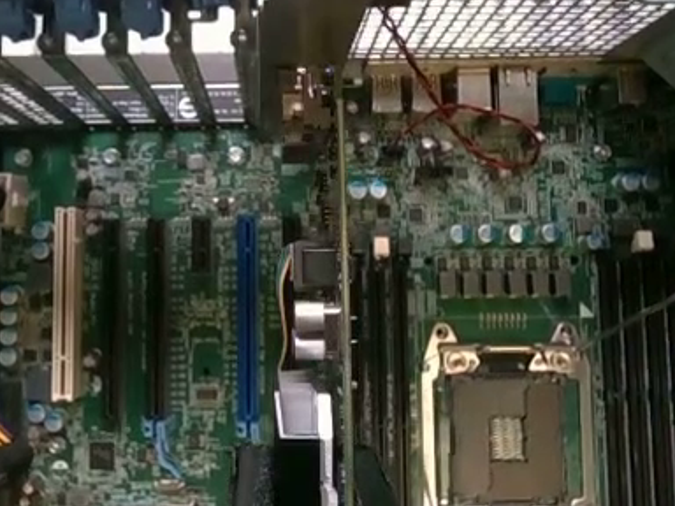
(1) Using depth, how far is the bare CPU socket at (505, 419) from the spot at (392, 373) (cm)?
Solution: 5
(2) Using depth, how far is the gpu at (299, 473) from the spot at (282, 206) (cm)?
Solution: 21
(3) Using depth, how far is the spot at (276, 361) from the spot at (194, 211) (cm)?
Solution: 8
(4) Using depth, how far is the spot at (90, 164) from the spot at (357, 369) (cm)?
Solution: 16
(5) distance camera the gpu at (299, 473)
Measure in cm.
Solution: 12
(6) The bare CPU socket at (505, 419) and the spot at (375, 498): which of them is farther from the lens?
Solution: bare CPU socket at (505, 419)
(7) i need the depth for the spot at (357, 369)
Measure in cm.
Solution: 32
